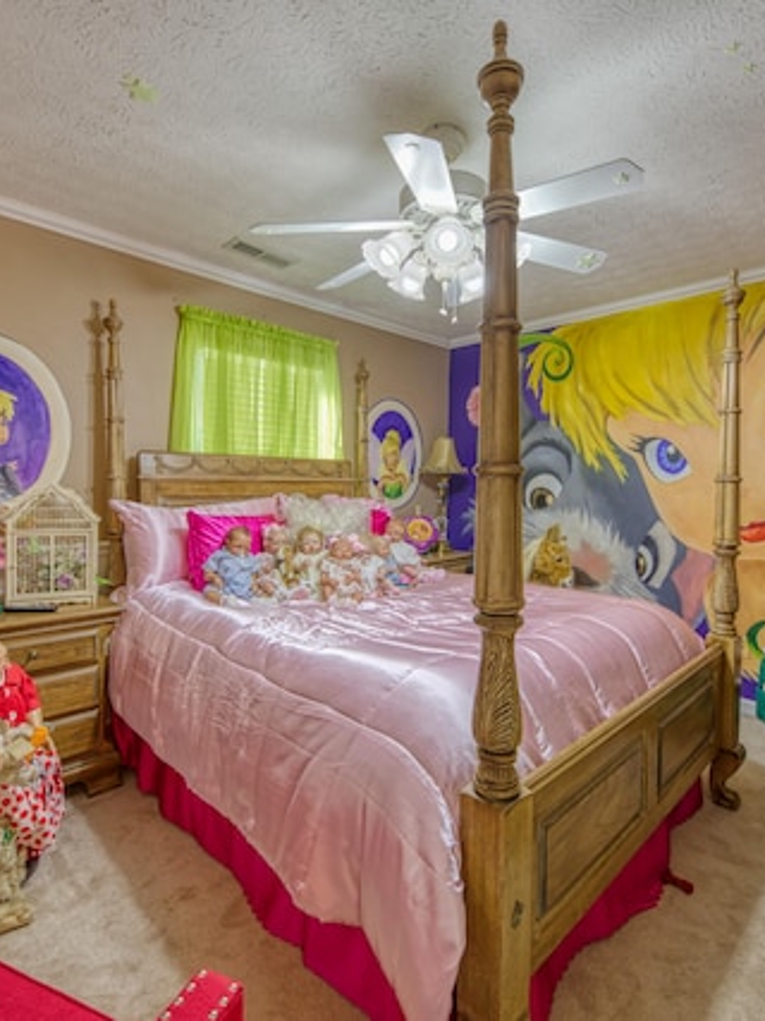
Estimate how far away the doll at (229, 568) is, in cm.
257.2
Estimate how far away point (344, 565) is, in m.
2.73
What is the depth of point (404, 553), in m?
3.12
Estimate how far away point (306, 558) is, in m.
2.69
